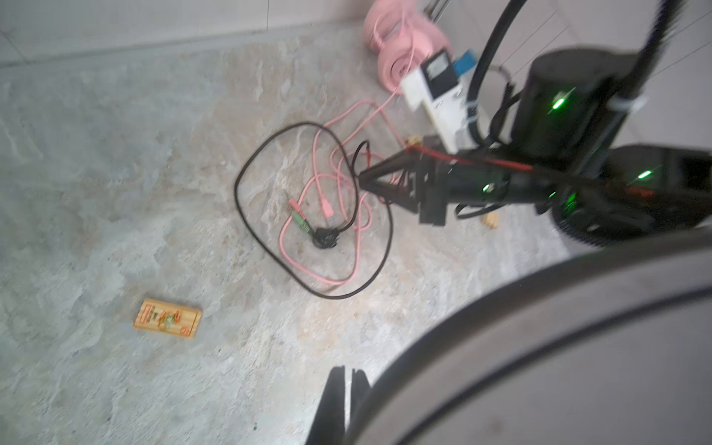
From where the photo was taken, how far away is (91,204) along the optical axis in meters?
0.290

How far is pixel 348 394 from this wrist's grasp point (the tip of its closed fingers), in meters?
0.282

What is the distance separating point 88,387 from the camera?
251 millimetres

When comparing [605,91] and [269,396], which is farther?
[269,396]

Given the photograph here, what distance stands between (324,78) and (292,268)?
0.333 metres

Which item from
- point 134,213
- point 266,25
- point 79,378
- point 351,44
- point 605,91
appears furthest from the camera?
point 351,44

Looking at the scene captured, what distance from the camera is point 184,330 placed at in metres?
0.280

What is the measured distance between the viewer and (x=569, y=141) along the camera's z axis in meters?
0.199

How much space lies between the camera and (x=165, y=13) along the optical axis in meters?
0.356

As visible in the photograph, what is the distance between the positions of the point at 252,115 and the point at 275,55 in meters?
0.128

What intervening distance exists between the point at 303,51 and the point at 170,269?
409mm

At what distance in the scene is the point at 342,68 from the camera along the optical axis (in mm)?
479

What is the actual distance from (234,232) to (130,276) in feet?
0.388

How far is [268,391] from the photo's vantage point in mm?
307

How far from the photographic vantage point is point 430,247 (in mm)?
449

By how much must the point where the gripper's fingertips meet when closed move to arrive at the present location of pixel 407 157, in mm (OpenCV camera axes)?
(69, -130, 174)

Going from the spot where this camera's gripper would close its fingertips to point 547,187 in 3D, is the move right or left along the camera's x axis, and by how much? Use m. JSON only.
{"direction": "right", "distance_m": 0.196}

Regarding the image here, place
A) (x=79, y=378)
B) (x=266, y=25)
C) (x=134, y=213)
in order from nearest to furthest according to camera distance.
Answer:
1. (x=79, y=378)
2. (x=134, y=213)
3. (x=266, y=25)

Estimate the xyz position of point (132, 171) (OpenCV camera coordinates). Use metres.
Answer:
(-0.265, -0.076, 0.312)

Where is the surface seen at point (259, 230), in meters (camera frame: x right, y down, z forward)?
(-0.119, -0.008, 0.350)

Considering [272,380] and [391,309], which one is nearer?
[272,380]

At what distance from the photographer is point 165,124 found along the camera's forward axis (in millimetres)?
340

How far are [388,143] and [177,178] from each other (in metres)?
0.351

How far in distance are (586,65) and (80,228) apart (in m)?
0.497

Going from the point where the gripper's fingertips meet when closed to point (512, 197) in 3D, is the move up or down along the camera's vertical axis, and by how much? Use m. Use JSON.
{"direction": "up", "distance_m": 0.088}

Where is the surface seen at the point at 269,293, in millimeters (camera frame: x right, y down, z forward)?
(-100, 71, 335)

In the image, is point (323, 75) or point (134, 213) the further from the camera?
point (323, 75)
